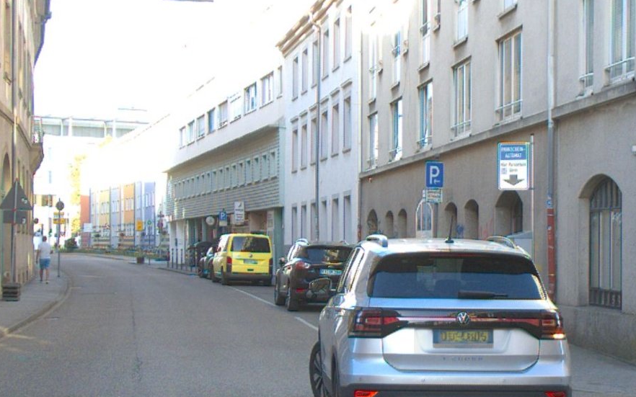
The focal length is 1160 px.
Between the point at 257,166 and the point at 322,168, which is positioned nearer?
the point at 322,168

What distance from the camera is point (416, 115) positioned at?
29136 millimetres

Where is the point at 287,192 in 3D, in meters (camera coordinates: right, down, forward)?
(-1.34, -0.25, 51.65)

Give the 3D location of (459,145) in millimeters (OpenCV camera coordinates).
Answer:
(3001, -1079, 24584)

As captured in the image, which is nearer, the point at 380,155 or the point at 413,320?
the point at 413,320

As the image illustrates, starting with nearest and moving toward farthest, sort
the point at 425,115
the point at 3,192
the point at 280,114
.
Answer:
the point at 425,115, the point at 3,192, the point at 280,114

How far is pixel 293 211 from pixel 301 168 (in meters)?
2.47

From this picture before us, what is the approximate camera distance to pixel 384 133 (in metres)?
33.3

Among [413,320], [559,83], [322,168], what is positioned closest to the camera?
[413,320]

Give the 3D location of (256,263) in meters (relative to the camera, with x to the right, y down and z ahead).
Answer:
(-2.32, 2.34, 43.92)

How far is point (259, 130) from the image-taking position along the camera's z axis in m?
53.9

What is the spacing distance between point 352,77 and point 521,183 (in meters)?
19.5

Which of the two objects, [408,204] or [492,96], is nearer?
[492,96]

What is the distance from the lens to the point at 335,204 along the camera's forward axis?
1633 inches

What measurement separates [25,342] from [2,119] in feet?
50.4

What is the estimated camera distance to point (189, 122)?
3106 inches

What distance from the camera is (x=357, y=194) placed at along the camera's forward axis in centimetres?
3716

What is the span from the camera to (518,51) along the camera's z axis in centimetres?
2145

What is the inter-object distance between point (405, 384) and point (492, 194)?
15035 mm

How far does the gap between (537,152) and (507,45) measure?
311cm

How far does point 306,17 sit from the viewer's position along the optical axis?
4515cm

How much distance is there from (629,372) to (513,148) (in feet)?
18.6

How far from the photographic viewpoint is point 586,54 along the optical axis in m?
17.9
